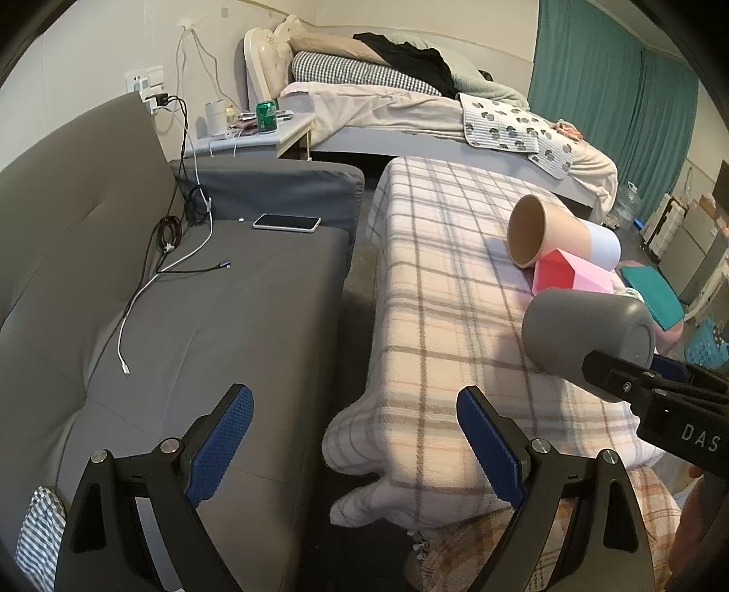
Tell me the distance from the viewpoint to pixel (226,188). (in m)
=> I'd estimate 0.633 metres.
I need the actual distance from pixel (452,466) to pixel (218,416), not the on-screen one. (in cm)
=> ~14.7 centimetres
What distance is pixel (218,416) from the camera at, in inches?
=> It's roughly 3.2 inches from the lens.
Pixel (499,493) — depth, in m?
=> About 0.064 metres.
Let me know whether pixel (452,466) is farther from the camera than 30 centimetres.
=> no
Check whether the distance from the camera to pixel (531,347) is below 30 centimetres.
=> yes
